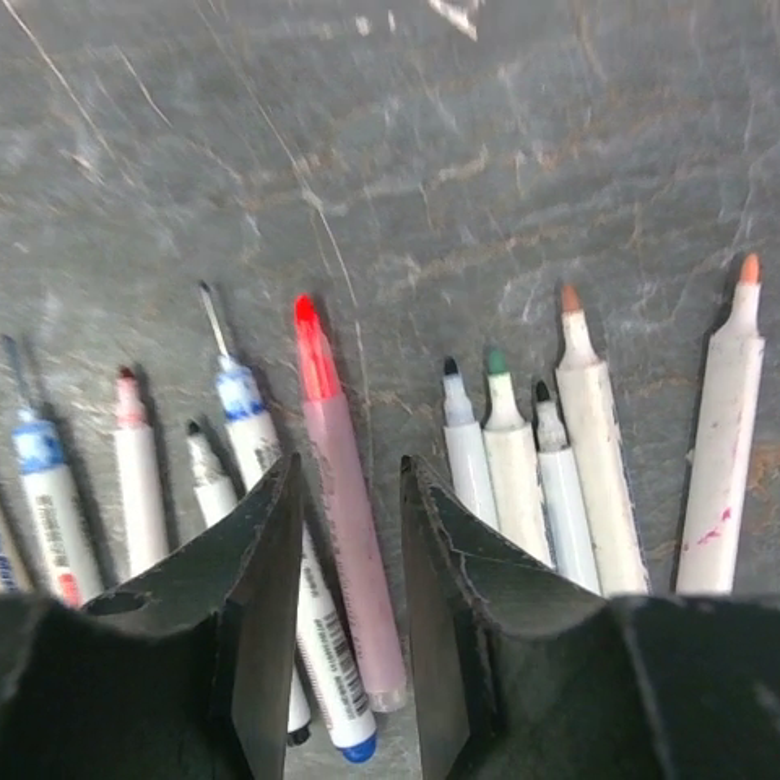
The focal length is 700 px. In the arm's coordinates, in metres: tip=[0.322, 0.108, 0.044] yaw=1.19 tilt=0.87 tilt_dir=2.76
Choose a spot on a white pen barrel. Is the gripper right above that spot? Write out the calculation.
White pen barrel: pixel (470, 470)
Spot straight below the gripper: (352, 457)
Offset right in the picture: about 0.029 m
Offset up in the picture: about -0.003 m
Picture right, in the arm's axes = (cos(yaw), sin(yaw)) = (cos(1.19), sin(1.19)) = (0.372, 0.928)
Picture up, in the arm's axes = (-sin(yaw), cos(yaw)) = (-0.928, 0.372)
Move = offset right * picture right + offset up * picture up = 0.029 * (0.372, 0.928) + (-0.003) * (-0.928, 0.372) = (0.014, 0.026) m
New position = tip + move = (0.322, 0.108) + (0.014, 0.026) = (0.336, 0.134) m
Distance to move = sqrt(0.014^2 + 0.026^2) = 0.030 m
Lined up (within 0.02 m)? 0.030 >= 0.02, so no
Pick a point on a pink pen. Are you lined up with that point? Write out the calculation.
Pink pen: pixel (325, 402)
Spot straight below the gripper: (352, 457)
Offset right in the picture: about -0.007 m
Offset up in the picture: about 0.014 m
Picture right, in the arm's axes = (cos(yaw), sin(yaw)) = (cos(1.19), sin(1.19)) = (0.372, 0.928)
Picture up, in the arm's axes = (-sin(yaw), cos(yaw)) = (-0.928, 0.372)
Move = offset right * picture right + offset up * picture up = -0.007 * (0.372, 0.928) + 0.014 * (-0.928, 0.372) = (-0.016, -0.001) m
New position = tip + move = (0.322, 0.108) + (-0.016, -0.001) = (0.306, 0.107) m
Distance to move = sqrt((-0.016)^2 + (-0.001)^2) = 0.016 m
Lined up (within 0.02 m)? 0.016 < 0.02, so yes
